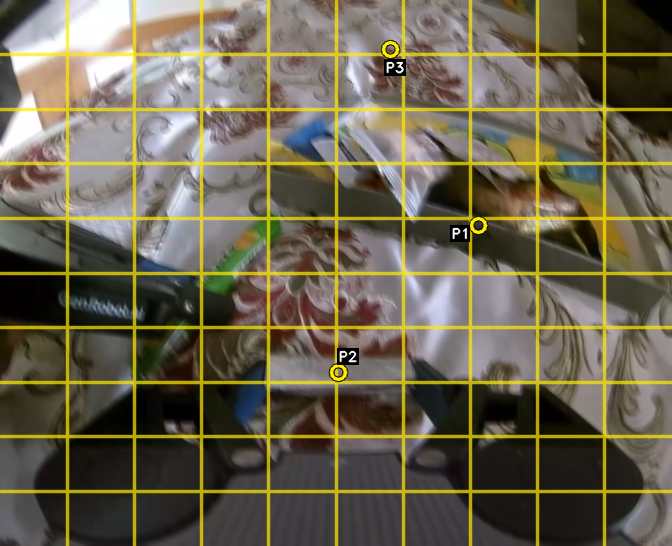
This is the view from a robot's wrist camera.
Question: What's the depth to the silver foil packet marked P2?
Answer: Estimated at 13.3 cm.

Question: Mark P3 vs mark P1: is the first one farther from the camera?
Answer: yes

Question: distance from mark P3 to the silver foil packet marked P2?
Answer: About 49.6 cm apart.

